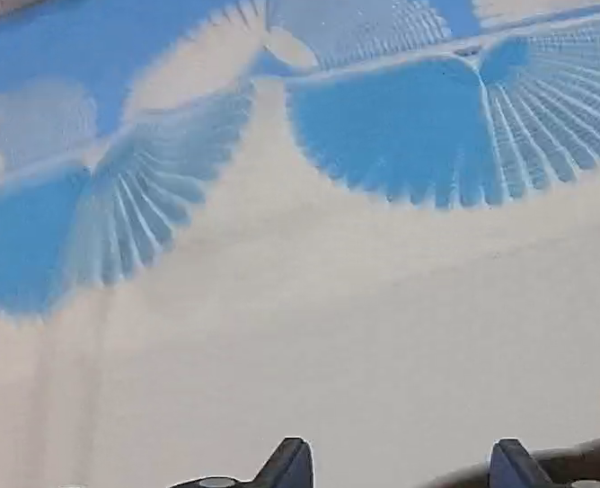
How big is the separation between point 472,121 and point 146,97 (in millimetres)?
277

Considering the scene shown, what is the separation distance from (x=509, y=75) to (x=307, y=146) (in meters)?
0.140

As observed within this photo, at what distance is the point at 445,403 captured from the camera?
0.958 ft

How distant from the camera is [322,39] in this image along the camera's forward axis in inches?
20.01

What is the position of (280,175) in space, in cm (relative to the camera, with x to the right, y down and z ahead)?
(-1.3, -4.3, 42.4)

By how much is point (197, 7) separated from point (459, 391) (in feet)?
1.565

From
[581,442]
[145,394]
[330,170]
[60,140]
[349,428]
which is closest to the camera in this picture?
[581,442]

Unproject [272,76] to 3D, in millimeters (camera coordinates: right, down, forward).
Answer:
(-23, -126, 496)

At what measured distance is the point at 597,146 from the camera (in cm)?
35.7

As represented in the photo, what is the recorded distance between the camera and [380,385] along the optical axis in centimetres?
30.9

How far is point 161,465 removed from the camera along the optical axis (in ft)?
1.051

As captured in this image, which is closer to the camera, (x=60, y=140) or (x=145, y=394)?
(x=145, y=394)

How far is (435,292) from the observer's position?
1.087ft

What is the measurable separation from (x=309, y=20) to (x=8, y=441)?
39.0cm

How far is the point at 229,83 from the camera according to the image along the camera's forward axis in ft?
1.680

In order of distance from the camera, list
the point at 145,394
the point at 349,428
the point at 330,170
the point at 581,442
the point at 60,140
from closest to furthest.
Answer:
the point at 581,442 < the point at 349,428 < the point at 145,394 < the point at 330,170 < the point at 60,140

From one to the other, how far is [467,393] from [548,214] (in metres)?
0.111

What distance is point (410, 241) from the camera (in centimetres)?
35.7

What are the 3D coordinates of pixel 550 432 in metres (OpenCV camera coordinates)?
(0.106, 0.081, 0.265)

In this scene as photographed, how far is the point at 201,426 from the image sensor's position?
12.89 inches

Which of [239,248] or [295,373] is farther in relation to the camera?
[239,248]

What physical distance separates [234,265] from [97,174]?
172mm

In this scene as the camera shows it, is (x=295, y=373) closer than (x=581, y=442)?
No
